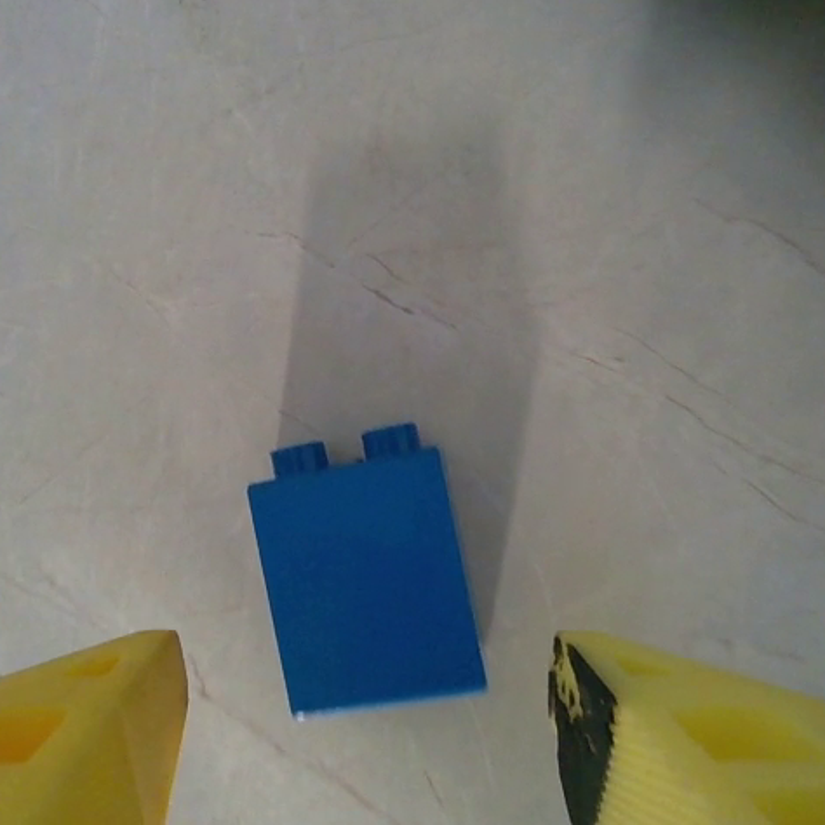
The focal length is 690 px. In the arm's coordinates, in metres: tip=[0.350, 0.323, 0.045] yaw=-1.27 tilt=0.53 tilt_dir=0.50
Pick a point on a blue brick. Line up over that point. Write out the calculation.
Blue brick: pixel (364, 573)
Going straight down, the gripper lands at: (376, 639)
Gap right in the picture ≈ -0.001 m
Gap up in the picture ≈ 0.010 m
Picture right, in the arm's axes = (cos(yaw), sin(yaw)) = (cos(-1.27), sin(-1.27)) = (0.296, -0.955)
Picture up, in the arm's axes = (-sin(yaw), cos(yaw)) = (0.955, 0.296)
Move = gap right × picture right + gap up × picture up = -0.001 × (0.296, -0.955) + 0.010 × (0.955, 0.296) = (0.009, 0.004) m
Target = tip + move = (0.350, 0.323) + (0.009, 0.004) = (0.359, 0.327) m
Distance to move = √(0.009² + 0.004²) = 0.010 m
Already lined up (within 0.02 m)? 0.010 < 0.02, so yes
